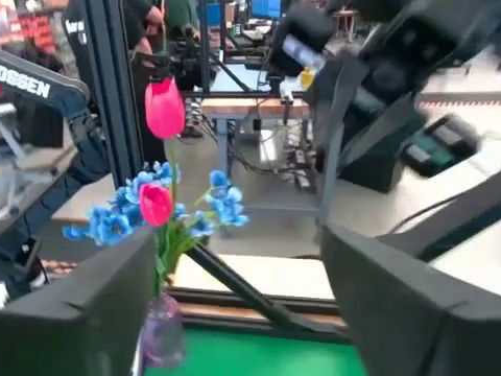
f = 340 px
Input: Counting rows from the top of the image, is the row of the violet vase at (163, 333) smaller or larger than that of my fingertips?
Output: Larger.
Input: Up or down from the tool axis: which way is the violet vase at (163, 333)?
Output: Down.
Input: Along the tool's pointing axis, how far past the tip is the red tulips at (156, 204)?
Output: Roughly 200 mm.
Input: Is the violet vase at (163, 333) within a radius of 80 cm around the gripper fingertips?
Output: Yes.
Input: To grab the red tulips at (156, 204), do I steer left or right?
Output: Left.
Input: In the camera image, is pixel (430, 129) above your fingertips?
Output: Yes.
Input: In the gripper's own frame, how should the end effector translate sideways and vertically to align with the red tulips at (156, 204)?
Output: Left by 54 mm, down by 75 mm.
